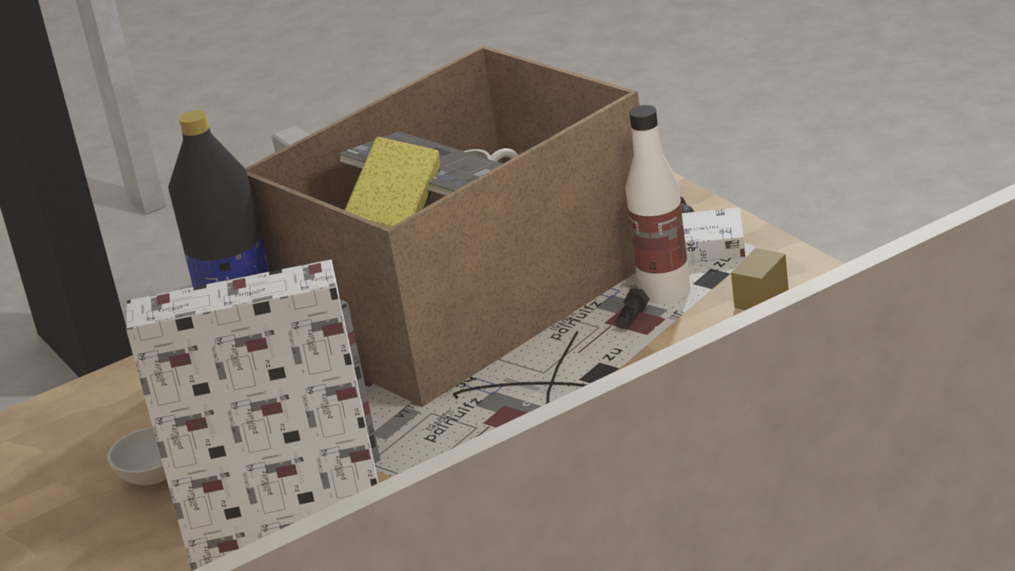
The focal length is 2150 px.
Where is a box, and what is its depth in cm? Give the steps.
Location: (251, 403)
Edges: (155, 436), (359, 393)
Size in pixels = √((359 − 155)² + (436 − 393)²) = 208 px
Real size ≈ 19.2 cm
Distance from the camera = focal length × real size / size in pixels = 2150 × 19.2 / 208 = 198.5 cm
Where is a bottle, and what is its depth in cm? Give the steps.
Location: (655, 214)
Edges: (642, 105), (666, 303)
Size in pixels = √((666 − 642)² + (303 − 105)²) = 199 px
Real size ≈ 23.7 cm
Distance from the camera = focal length × real size / size in pixels = 2150 × 23.7 / 199 = 256.1 cm
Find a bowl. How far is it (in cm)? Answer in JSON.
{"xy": [138, 458], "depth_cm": 231.9}
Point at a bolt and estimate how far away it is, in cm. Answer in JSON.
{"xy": [631, 307], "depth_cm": 242.6}
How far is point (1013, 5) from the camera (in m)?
4.737
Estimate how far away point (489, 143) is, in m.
2.665
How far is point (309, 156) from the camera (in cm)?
246.8
